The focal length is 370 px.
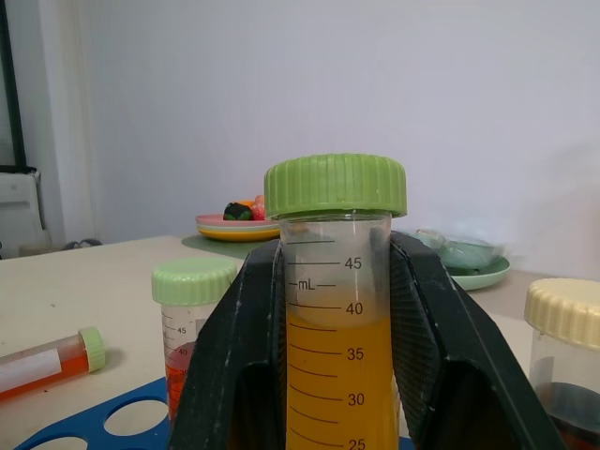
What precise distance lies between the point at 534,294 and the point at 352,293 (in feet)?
0.26

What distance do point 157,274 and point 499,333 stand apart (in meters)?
0.12

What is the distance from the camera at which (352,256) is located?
0.08 meters

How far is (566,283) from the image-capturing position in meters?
0.12

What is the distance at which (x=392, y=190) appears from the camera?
0.08 metres

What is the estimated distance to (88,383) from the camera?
27.0 centimetres

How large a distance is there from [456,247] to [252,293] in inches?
17.93

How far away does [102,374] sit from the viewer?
0.927 ft

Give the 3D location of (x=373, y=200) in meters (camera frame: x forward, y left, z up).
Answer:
(0.079, -0.016, 0.005)

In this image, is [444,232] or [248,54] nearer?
[444,232]

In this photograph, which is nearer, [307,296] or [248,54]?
[307,296]

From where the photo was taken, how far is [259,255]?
0.09m

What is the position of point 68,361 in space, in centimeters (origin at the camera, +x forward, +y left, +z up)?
(26.3, 16.2, -10.0)

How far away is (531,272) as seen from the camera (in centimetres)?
53.6

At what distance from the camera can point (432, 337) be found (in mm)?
60

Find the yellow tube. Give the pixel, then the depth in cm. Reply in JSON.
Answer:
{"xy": [335, 319], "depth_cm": 8.4}

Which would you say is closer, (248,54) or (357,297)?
(357,297)

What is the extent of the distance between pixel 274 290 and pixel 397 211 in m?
0.03
